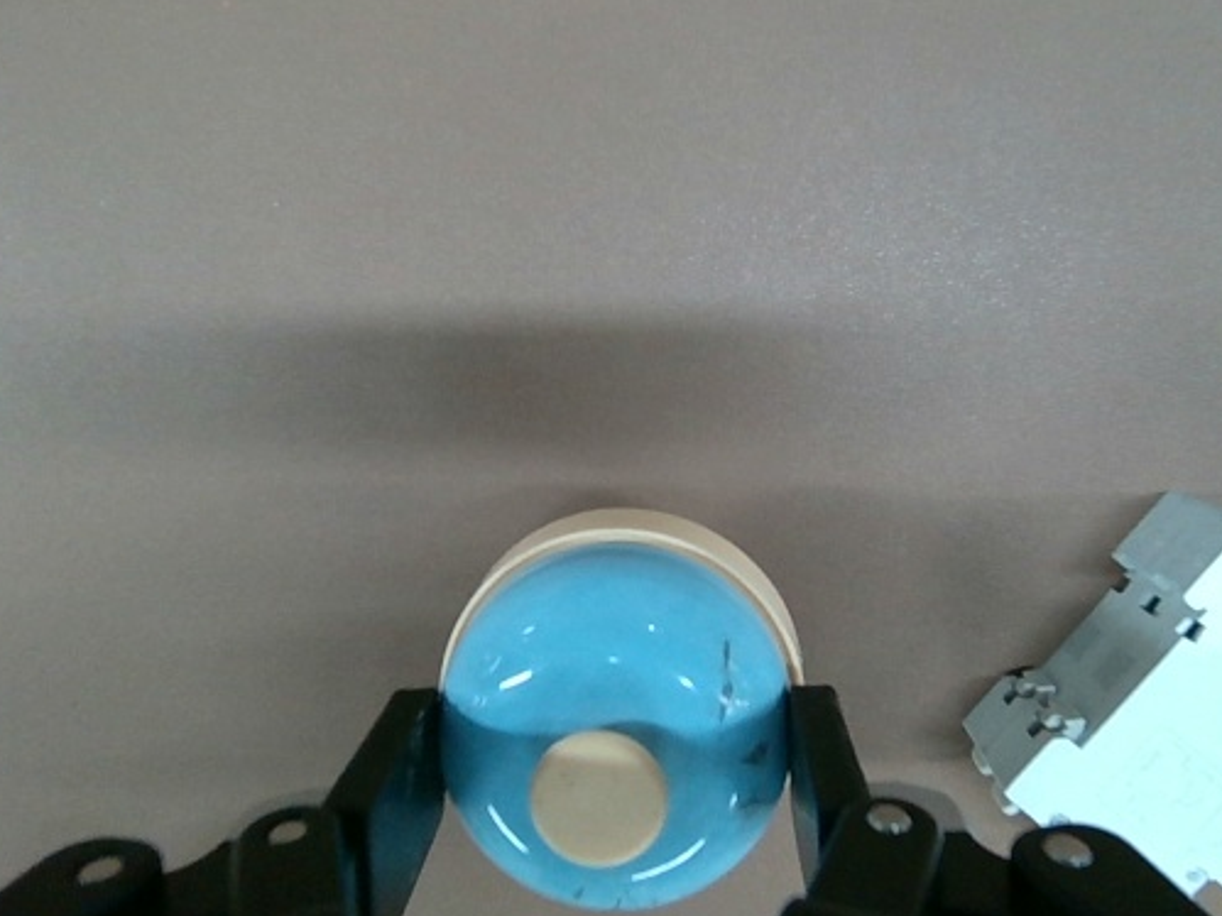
What would you say the width of the bell is? About 5.3 centimetres, judging by the image.
Farther one, the white circuit breaker or the bell? The white circuit breaker is deeper.
